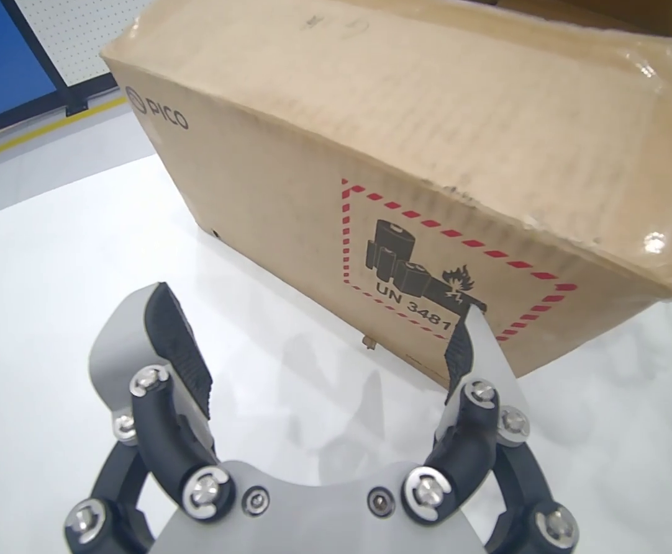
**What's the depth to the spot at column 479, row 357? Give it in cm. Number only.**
9.7

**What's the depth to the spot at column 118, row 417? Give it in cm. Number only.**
7.8

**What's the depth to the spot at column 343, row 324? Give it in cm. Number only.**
24.9

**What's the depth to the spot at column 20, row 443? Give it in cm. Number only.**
19.7

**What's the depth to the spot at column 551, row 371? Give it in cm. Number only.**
22.4

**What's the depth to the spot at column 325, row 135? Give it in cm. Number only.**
11.6

